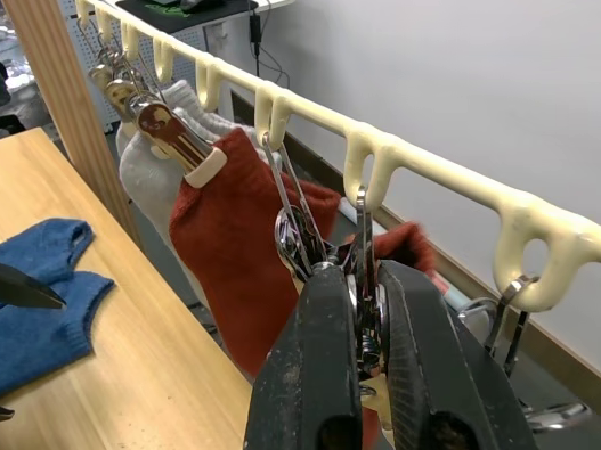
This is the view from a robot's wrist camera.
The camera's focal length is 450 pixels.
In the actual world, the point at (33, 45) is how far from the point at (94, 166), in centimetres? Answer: approximately 18.1cm
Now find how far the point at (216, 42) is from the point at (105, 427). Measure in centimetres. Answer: approximately 111.7cm
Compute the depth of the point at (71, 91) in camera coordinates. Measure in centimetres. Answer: approximately 51.7cm
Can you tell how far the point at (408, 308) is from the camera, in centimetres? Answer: approximately 7.5cm
